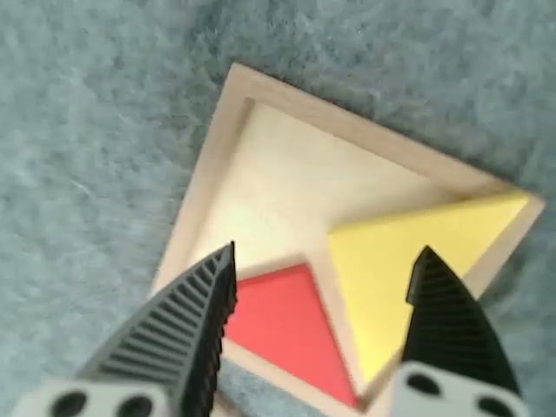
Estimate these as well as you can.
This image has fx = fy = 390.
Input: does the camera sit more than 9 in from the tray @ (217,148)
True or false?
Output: False.
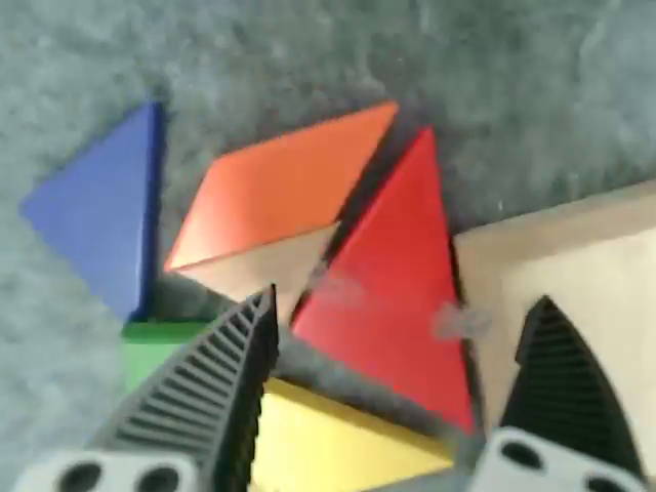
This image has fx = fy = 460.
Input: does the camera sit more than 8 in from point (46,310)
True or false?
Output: False.
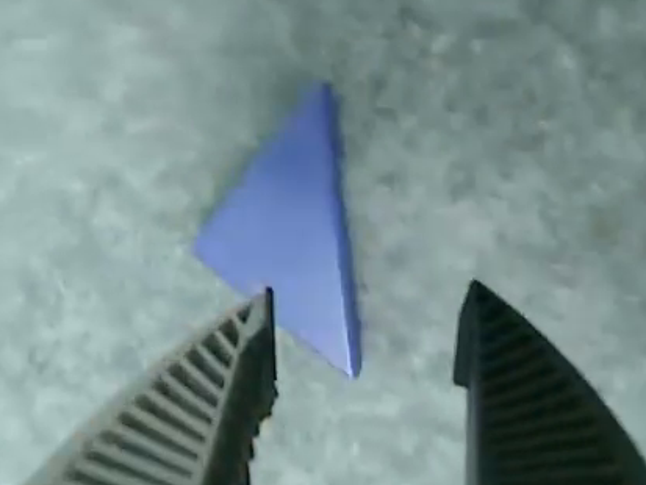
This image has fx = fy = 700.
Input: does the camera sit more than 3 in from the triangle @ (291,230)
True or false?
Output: True.
